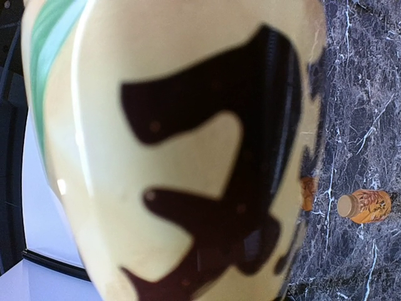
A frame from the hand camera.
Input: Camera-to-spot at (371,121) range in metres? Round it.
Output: 0.37
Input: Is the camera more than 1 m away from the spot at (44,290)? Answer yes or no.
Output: no
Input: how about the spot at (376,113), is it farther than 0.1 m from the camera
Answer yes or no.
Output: yes
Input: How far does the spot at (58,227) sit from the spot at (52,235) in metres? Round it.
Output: 0.04
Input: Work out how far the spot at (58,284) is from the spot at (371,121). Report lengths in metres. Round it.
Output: 0.96
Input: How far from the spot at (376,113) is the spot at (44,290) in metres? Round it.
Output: 0.98
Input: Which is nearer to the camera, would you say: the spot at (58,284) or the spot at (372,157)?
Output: spot at (372,157)
